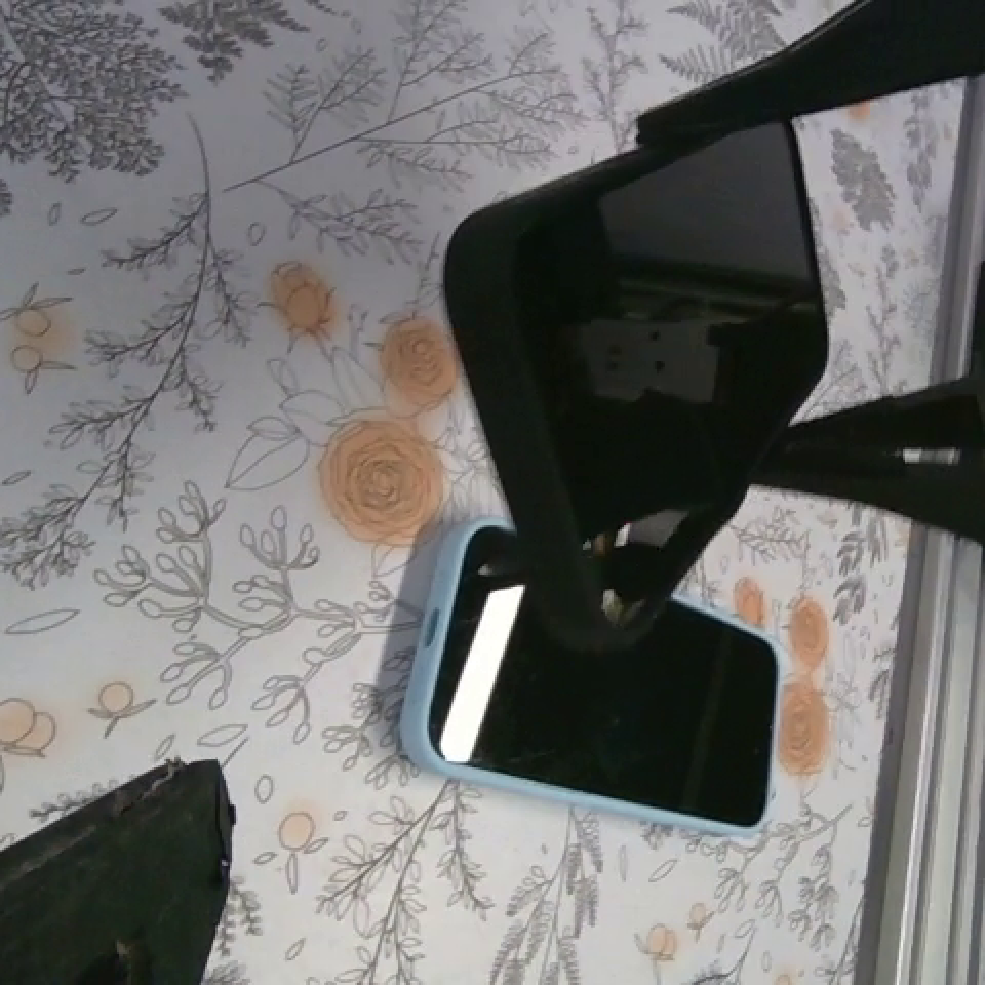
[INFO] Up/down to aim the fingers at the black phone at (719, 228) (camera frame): Up.
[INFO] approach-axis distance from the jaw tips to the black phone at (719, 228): 13 centimeters.
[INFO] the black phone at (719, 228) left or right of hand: Right.
